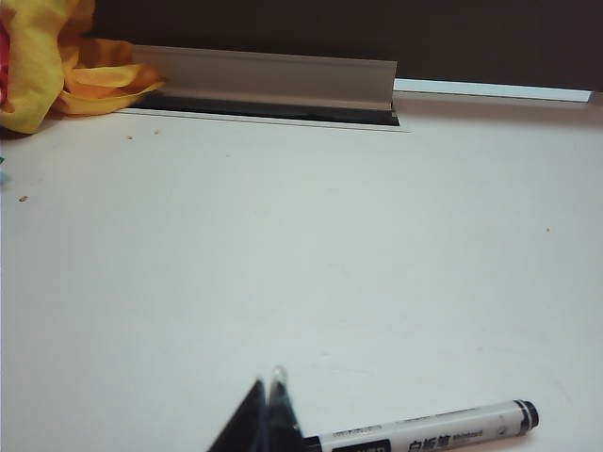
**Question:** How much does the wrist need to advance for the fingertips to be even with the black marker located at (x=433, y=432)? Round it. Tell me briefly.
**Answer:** 7 cm forward.

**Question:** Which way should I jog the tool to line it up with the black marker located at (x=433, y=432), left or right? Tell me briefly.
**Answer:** Should be right.

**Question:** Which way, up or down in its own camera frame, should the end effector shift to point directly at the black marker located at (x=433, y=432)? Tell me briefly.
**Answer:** Move the hand down.

